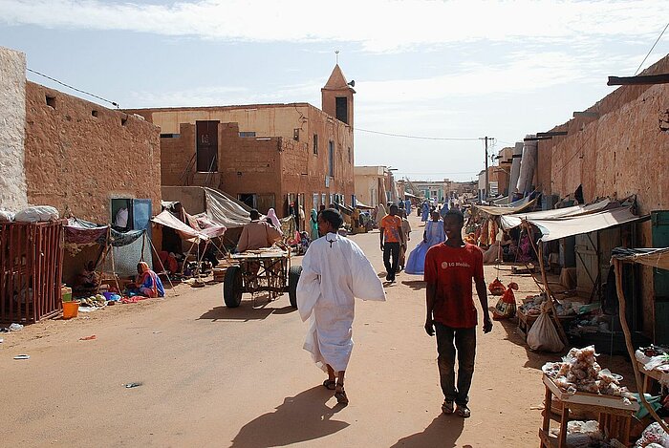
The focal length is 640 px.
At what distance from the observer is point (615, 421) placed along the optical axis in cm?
466

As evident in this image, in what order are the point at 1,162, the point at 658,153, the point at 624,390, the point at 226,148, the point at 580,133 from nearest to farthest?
the point at 624,390, the point at 658,153, the point at 1,162, the point at 580,133, the point at 226,148

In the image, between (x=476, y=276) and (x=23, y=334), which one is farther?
(x=23, y=334)

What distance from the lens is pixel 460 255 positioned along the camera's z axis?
18.4 ft

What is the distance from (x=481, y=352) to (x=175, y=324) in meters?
4.89

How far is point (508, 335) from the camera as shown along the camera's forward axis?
933cm

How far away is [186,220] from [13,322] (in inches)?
292

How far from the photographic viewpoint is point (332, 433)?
5160mm

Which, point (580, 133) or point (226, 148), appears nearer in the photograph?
point (580, 133)

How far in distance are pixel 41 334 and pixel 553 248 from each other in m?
12.8

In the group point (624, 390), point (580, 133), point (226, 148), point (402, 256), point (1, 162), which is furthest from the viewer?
point (226, 148)

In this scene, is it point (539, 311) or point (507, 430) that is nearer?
point (507, 430)

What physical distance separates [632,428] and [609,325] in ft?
12.6

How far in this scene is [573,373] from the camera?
4668 millimetres

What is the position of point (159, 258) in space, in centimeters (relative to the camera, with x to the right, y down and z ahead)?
(-422, 83, 1535)

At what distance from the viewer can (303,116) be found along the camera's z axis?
3069cm

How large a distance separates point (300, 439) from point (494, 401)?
6.81 feet

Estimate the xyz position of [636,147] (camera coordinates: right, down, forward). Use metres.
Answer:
(4.44, -1.13, 9.40)

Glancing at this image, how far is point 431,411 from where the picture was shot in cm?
573

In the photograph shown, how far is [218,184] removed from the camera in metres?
24.8

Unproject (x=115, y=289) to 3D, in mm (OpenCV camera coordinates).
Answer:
(-4624, 1390, 13461)

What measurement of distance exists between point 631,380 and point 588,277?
580 centimetres

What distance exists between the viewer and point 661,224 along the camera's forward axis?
777cm
